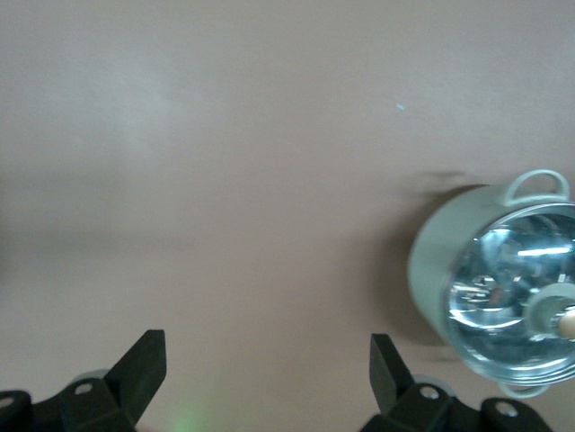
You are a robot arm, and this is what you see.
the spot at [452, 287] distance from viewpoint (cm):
41.6
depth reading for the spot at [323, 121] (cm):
50.1
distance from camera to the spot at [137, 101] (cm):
49.5
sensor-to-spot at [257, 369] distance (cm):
59.7
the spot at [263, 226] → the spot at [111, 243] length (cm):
24.1
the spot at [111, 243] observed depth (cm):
54.4
